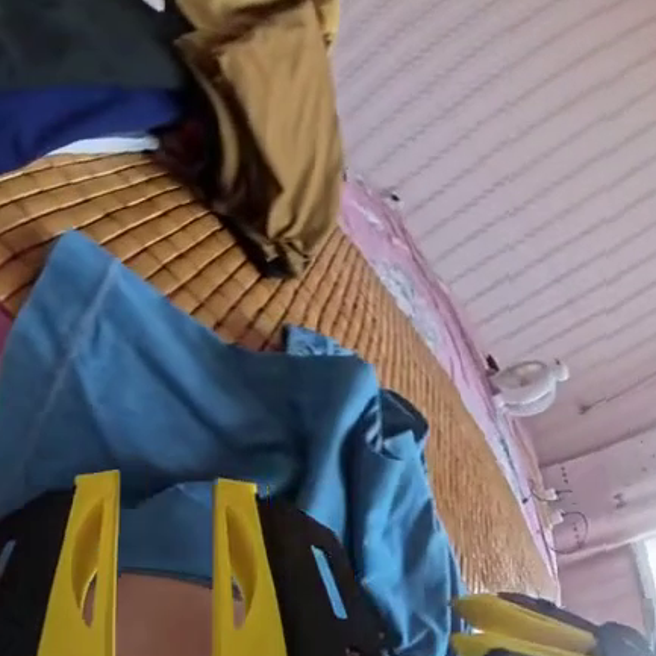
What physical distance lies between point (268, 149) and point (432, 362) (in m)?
0.75

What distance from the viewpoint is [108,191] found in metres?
0.40

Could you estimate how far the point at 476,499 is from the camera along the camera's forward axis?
34.55 inches

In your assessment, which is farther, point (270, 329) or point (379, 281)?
point (379, 281)

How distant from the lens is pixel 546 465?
2594 millimetres

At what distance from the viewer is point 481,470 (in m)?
1.02

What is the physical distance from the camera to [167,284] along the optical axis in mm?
370

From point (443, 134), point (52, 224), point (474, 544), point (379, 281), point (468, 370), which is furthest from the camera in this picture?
point (443, 134)

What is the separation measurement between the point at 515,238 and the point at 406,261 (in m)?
0.91

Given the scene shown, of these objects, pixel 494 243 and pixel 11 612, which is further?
pixel 494 243

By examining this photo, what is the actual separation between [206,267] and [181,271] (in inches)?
1.78

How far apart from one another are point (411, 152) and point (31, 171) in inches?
79.64

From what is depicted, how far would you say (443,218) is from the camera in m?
2.21

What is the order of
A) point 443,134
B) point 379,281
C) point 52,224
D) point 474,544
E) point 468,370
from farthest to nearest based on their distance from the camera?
point 443,134, point 468,370, point 379,281, point 474,544, point 52,224

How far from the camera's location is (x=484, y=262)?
7.479 ft

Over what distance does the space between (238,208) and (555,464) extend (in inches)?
108.12

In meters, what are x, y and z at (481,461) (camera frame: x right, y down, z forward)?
(0.406, 0.307, 1.063)

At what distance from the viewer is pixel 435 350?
1.21 m

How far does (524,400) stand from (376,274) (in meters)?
0.90

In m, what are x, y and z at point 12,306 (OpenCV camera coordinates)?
(-0.197, -0.027, 0.229)

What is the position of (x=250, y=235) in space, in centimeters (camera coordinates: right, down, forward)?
(-8.9, -11.6, 53.4)

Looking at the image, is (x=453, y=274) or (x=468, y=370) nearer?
(x=468, y=370)

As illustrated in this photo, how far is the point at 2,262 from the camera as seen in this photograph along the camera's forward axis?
24.1 cm
